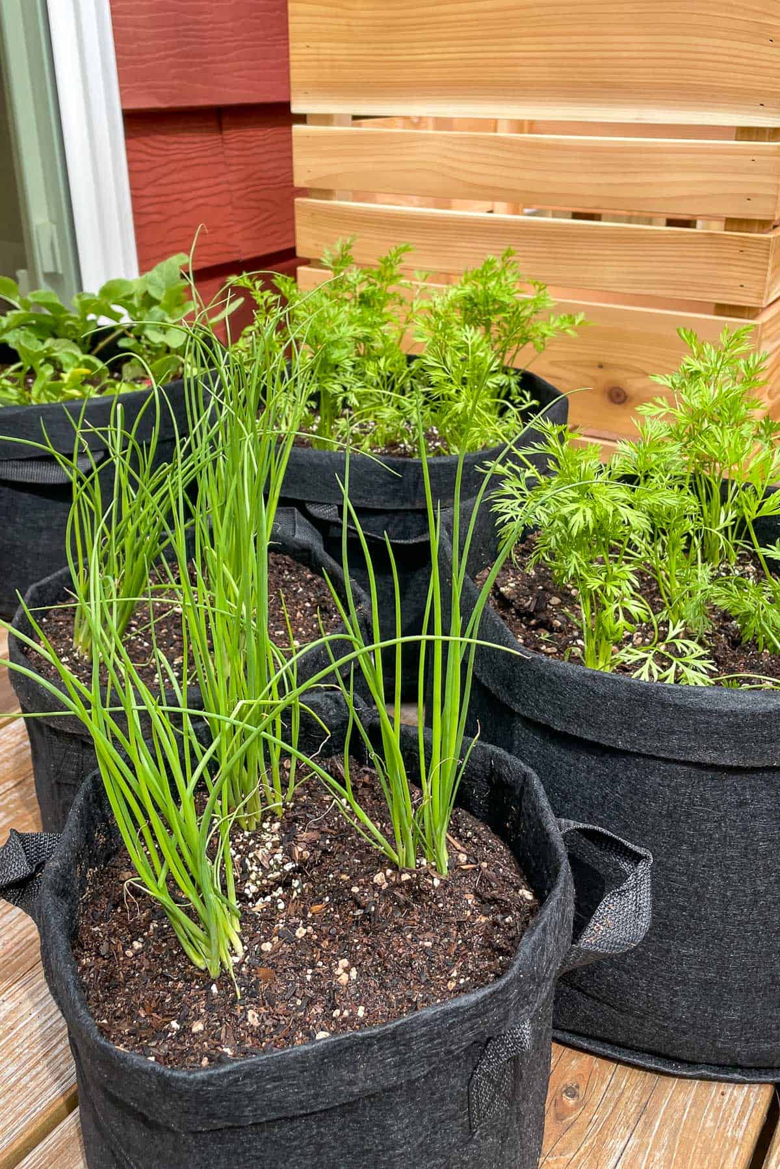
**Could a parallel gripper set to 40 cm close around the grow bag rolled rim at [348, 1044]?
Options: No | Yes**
Yes

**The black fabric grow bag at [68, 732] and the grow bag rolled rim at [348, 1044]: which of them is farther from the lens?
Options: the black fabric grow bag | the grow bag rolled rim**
the black fabric grow bag

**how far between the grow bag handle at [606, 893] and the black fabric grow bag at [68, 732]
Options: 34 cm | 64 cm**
34 cm

